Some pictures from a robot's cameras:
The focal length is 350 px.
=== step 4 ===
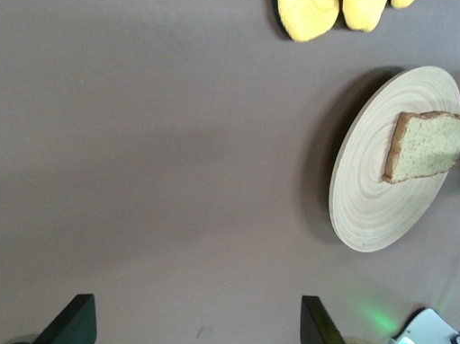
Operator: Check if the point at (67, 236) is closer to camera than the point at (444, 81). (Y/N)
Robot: Y
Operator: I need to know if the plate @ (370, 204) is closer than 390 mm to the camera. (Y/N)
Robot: N
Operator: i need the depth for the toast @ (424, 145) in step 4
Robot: 557 mm
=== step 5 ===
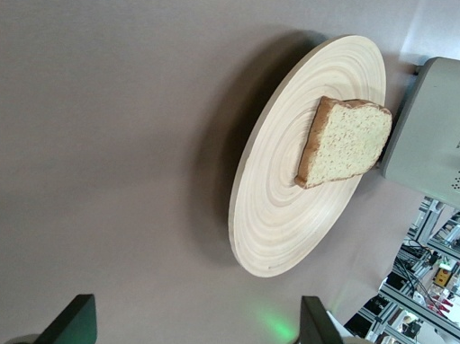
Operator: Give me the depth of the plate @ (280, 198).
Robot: 437 mm
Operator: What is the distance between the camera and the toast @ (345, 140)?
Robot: 442 mm
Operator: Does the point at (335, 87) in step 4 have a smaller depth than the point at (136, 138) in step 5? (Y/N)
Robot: N
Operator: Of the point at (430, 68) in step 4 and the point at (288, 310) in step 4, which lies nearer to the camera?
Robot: the point at (430, 68) in step 4
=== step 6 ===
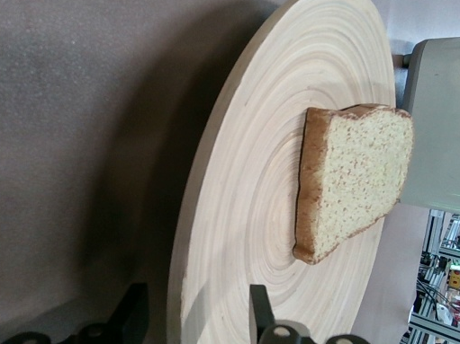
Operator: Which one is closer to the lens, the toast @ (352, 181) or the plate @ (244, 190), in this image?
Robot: the plate
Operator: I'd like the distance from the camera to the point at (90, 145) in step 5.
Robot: 238 mm
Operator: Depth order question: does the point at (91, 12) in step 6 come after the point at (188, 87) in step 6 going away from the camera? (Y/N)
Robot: N
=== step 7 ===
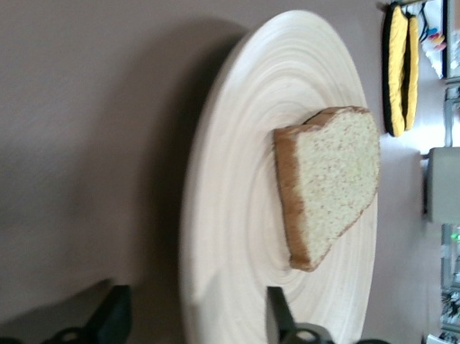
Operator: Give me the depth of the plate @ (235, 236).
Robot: 214 mm
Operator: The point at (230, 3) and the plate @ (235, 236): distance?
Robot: 161 mm
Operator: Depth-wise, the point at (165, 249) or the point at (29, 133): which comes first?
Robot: the point at (29, 133)
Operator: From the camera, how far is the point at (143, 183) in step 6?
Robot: 156 mm
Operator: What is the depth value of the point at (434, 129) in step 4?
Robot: 552 mm
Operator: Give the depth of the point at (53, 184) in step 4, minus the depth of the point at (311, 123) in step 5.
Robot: -97 mm
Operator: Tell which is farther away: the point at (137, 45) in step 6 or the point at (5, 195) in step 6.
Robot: the point at (137, 45) in step 6
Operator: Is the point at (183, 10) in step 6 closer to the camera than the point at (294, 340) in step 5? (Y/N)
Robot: Y
